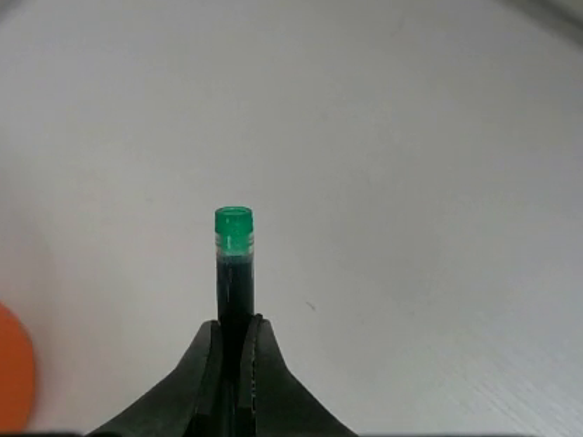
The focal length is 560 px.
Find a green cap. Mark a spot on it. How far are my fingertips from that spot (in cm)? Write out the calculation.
Where the fingertips would meet: pixel (240, 332), depth ≈ 14.9 cm
Green cap: pixel (233, 221), depth ≈ 13.1 cm
Ahead = object depth - fingertip depth = 13.1 - 14.9 = -1.8 cm
Right of the fingertips ≈ -0.1 cm
Down from the fingertips ≈ -2.8 cm
Total distance = √(ahead² + right² + down²) = √((-1.8)² + (-0.1)² + (-2.8)²) = 3.3 cm
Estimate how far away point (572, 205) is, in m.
0.356
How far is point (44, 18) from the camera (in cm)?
47.5
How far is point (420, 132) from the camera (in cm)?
38.7
